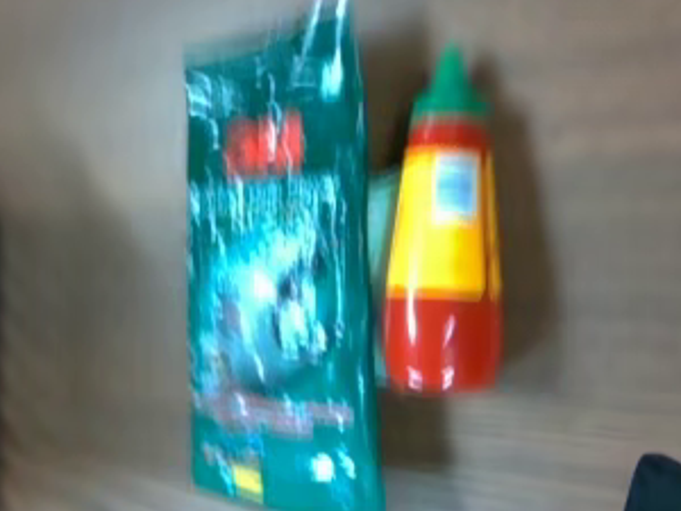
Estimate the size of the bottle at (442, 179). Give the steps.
Physical size: about 18.0 cm
Edge pixels: (442, 55), (442, 391)
Size in pixels = 391 - 55 = 336 px
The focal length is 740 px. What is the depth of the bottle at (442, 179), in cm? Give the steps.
Depth = focal length * physical size / size in pixels = 740 * 18.0 / 336 = 39.6 cm
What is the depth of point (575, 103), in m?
0.385
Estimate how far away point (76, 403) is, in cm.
60.7
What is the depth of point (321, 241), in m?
0.416
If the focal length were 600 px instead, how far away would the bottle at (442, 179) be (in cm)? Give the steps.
Depth = focal length * physical size / size in pixels = 600 * 18.0 / 336 = 32.1 cm
